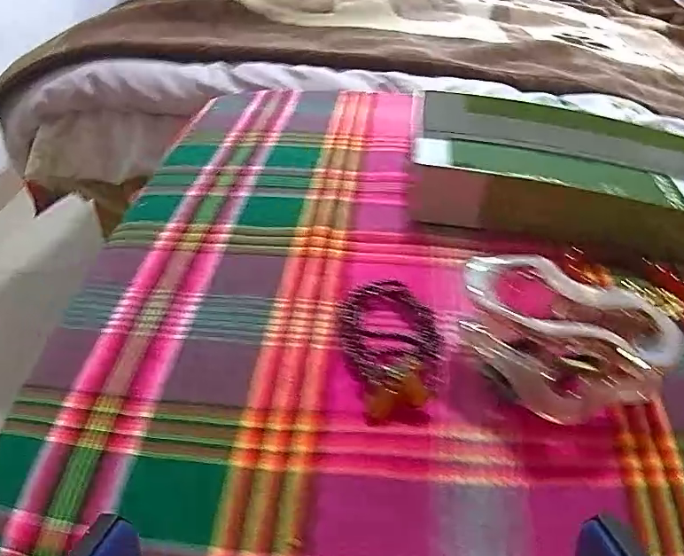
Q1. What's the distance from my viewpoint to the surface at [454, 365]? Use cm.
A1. About 21.7 cm

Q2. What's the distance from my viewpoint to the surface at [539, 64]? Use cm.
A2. About 81.9 cm

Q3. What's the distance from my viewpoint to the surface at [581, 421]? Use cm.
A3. About 19.3 cm

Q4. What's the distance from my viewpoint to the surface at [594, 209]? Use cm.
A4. About 28.0 cm

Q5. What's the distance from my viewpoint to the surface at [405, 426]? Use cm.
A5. About 19.1 cm

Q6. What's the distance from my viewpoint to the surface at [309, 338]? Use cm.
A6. About 22.9 cm

